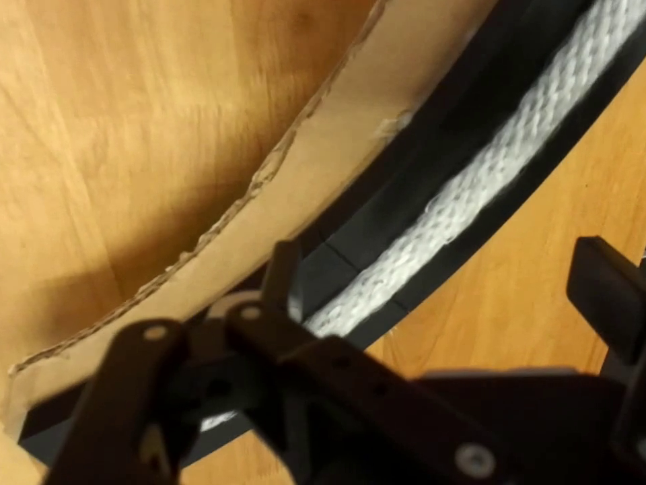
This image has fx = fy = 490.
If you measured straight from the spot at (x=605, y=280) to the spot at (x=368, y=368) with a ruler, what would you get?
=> About 9 centimeters
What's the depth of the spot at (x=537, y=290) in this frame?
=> About 37 centimeters
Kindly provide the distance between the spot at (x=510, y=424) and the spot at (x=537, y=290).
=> About 31 centimeters
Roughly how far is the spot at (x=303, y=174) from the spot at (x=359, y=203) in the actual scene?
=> About 3 centimeters
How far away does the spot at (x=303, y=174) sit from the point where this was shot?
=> About 22 centimeters
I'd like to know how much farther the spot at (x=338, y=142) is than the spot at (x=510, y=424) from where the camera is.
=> About 14 centimeters
